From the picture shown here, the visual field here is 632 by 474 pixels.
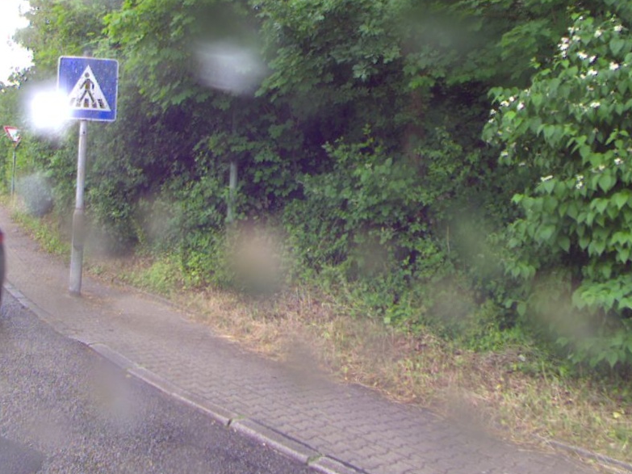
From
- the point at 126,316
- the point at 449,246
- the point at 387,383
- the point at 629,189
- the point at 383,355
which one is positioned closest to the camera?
the point at 629,189

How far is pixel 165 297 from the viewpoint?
34.8 feet

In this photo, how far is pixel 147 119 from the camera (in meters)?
12.1

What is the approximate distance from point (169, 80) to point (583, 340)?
248 inches

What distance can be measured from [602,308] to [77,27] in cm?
998

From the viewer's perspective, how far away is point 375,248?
31.2ft

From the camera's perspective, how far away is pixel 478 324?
8175 millimetres

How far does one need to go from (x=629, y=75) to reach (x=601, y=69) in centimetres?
83

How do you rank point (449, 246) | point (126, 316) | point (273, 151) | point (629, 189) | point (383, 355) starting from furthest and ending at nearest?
1. point (273, 151)
2. point (126, 316)
3. point (449, 246)
4. point (383, 355)
5. point (629, 189)

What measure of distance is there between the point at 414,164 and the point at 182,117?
166 inches

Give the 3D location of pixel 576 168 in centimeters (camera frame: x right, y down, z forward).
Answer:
(204, -54, 689)

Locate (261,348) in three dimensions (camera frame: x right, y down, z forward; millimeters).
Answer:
(-596, 1119, 8417)

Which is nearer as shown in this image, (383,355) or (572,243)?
(572,243)

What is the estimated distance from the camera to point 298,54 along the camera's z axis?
8.50 meters

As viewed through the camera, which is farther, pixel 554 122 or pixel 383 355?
pixel 383 355

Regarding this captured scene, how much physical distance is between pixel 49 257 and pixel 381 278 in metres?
7.77

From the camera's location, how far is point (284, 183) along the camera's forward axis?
10833 millimetres

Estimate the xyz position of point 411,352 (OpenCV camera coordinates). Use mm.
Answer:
(891, 1086, 8135)

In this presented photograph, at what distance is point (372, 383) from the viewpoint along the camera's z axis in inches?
294

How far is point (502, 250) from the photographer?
7.70 m

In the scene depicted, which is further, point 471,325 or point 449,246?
point 449,246

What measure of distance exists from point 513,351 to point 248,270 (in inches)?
158

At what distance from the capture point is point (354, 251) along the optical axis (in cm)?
983
